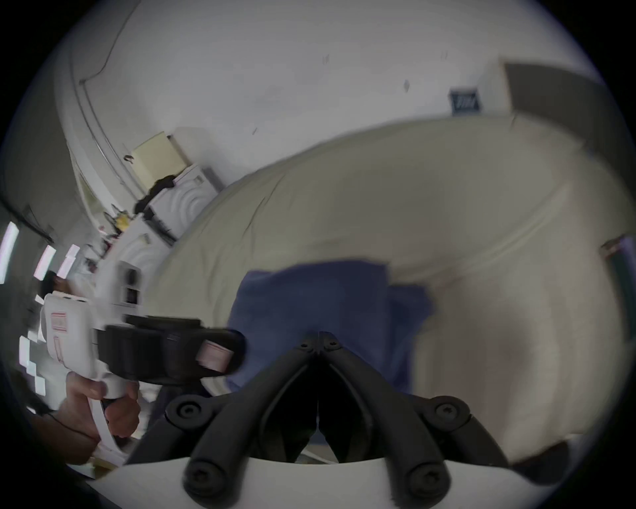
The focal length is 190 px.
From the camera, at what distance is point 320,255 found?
299mm

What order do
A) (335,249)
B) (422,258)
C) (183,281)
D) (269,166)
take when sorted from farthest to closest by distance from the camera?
(269,166)
(183,281)
(335,249)
(422,258)

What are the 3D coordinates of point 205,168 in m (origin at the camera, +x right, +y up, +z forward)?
(-1.040, 0.799, 1.418)

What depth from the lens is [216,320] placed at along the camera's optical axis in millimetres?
312

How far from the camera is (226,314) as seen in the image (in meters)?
0.310

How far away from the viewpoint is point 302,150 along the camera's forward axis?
3.646 ft

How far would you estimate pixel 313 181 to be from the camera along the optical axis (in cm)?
52.2

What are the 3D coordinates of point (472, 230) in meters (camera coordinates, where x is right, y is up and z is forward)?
(0.207, 0.033, 0.197)

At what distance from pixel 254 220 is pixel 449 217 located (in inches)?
18.99

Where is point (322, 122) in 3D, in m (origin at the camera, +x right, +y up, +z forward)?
(0.023, 0.780, 0.930)

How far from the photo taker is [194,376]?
0.327ft

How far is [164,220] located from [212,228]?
69.6cm

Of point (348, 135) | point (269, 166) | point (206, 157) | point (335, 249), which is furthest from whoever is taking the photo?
point (206, 157)

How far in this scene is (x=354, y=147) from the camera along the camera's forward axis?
60.2 centimetres

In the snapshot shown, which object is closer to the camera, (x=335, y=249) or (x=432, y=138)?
(x=335, y=249)

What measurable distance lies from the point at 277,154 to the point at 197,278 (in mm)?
1045

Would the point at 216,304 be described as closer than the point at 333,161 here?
Yes

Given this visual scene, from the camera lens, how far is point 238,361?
127mm

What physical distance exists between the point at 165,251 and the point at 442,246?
4.738 feet

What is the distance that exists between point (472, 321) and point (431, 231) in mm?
135

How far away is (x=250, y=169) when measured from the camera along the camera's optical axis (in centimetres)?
133.6

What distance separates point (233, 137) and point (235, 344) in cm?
148.6

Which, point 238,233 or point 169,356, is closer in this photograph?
point 169,356
